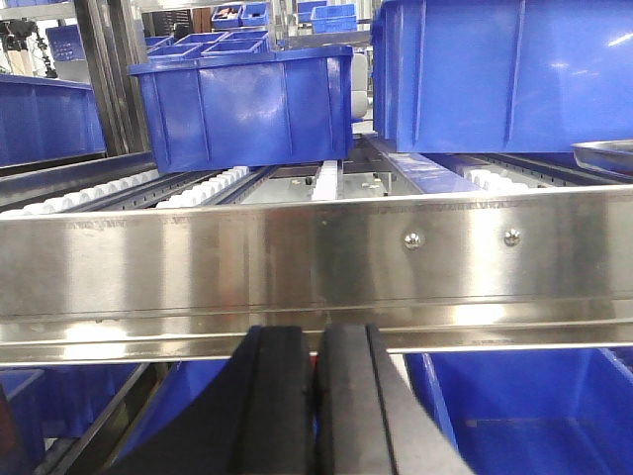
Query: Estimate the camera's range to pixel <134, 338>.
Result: Along the camera's viewing axis, pixel <134, 338> is 11.9 inches out.
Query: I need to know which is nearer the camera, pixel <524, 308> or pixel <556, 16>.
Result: Between pixel <556, 16> and pixel <524, 308>, the nearer to the camera turns out to be pixel <524, 308>.
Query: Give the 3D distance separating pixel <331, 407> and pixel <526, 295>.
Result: The distance from pixel <331, 407> to pixel <526, 295> is 9.4 inches.
